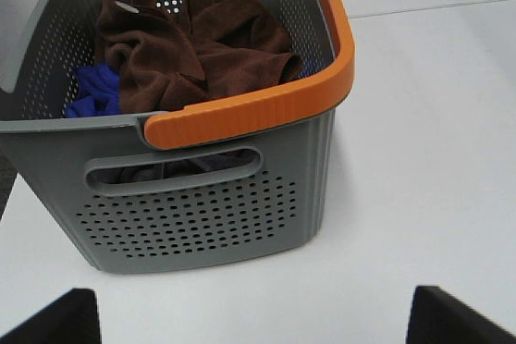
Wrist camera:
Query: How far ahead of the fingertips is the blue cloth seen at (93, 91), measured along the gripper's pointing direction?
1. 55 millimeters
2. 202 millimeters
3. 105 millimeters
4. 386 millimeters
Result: 4
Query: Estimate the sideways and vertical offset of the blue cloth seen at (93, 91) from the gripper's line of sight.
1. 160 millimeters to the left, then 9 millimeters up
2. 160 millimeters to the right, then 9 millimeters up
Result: 1
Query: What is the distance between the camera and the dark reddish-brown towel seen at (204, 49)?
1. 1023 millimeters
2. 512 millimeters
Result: 2
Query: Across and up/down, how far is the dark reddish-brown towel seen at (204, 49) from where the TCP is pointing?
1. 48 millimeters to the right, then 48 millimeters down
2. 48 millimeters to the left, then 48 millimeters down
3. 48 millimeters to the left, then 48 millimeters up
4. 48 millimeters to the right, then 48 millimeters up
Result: 3
